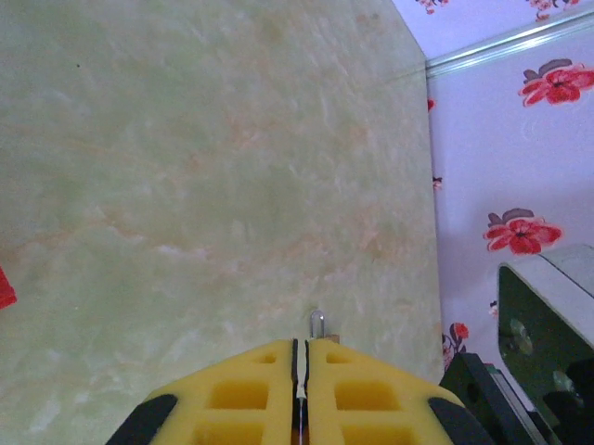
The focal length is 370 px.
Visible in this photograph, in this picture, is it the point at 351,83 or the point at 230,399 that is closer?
the point at 230,399

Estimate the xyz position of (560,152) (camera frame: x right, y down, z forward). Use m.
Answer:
(0.461, -0.122, 0.632)

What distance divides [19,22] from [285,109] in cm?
19.7

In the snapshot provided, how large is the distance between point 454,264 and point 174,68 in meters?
0.638

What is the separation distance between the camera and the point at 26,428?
0.485 feet

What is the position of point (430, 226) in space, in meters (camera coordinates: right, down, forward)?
(0.239, 0.008, 0.653)

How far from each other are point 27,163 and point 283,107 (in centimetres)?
20.7

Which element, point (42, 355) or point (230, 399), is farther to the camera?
point (42, 355)

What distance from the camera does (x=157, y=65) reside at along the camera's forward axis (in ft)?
0.710

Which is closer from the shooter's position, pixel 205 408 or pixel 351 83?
pixel 205 408

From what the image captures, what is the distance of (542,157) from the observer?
646mm

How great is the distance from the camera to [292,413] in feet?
0.197

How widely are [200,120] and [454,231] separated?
0.610 m

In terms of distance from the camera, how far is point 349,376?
0.070m

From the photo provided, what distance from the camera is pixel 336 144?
1.284 ft

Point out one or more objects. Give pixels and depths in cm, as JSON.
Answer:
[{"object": "small metal stub", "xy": [317, 323], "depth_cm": 32.9}]

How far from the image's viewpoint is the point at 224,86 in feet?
0.856

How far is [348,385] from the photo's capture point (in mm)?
68
